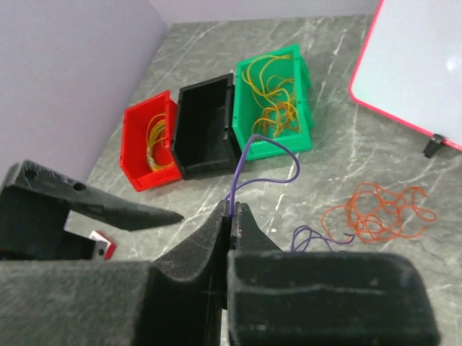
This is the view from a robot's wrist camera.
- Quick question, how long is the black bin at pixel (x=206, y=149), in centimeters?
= 18.4
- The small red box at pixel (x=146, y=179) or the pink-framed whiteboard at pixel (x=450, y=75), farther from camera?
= small red box
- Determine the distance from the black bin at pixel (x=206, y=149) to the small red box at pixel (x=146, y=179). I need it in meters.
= 0.133
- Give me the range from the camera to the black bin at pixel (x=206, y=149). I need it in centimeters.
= 63.6
